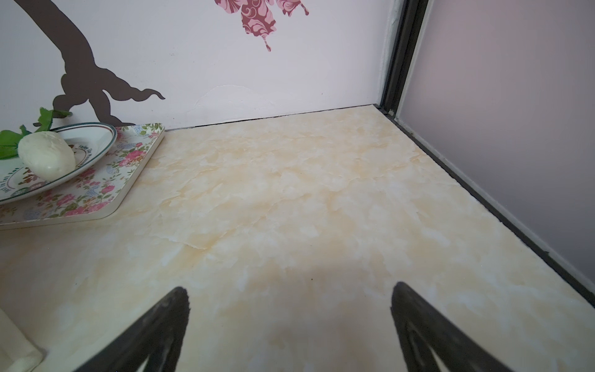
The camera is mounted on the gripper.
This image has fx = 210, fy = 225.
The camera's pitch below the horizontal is 43°.
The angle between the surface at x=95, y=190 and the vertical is 90°.
